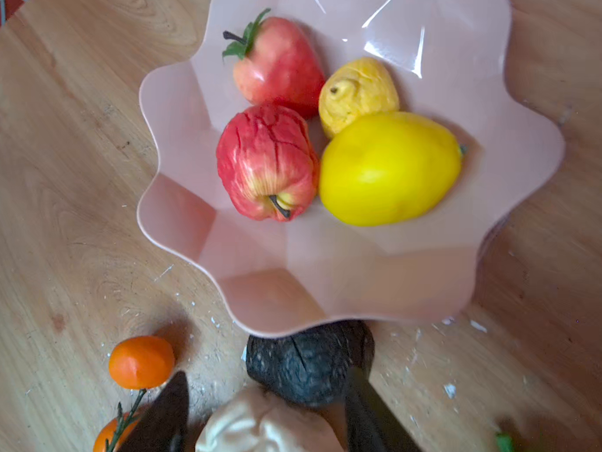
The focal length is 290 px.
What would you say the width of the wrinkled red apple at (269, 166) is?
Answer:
61 millimeters or so.
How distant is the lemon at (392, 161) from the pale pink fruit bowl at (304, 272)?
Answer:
Approximately 85 millimeters.
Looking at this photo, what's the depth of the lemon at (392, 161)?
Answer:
Its depth is about 160 millimeters.
